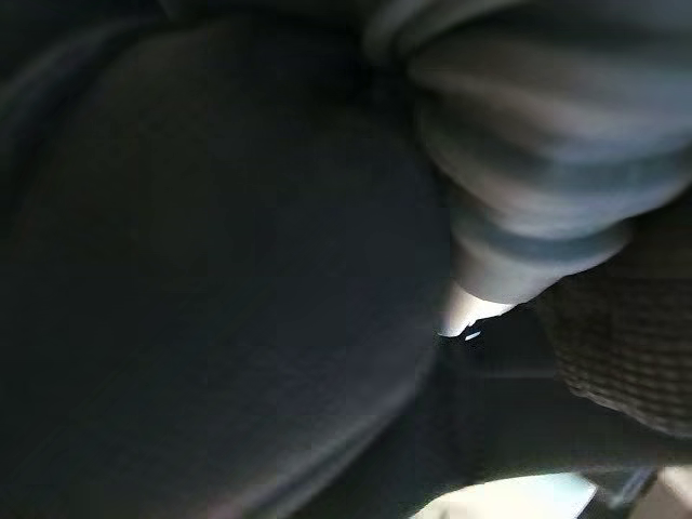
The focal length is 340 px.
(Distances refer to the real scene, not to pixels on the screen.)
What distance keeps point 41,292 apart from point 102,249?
0.057 ft

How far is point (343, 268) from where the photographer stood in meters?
0.071

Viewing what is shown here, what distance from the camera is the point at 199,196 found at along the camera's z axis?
3.01 inches

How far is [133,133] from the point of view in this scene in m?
0.077

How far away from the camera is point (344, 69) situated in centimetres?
6.7

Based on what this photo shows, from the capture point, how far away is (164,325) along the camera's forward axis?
0.075m

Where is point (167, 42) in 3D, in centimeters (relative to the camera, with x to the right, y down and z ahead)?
(-4.0, -5.1, 7.2)

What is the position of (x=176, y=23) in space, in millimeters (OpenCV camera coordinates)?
(-39, -56, 73)

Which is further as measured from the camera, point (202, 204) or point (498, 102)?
point (202, 204)

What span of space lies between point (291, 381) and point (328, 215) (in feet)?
0.129

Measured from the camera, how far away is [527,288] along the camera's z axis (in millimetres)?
65

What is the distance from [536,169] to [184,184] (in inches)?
2.80

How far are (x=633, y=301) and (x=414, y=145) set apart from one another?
0.066 m

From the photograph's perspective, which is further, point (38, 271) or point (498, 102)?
point (38, 271)

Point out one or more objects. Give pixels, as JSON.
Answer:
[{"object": "black garment", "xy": [215, 271]}]

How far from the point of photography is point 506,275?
64 mm

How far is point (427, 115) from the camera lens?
6.0 centimetres
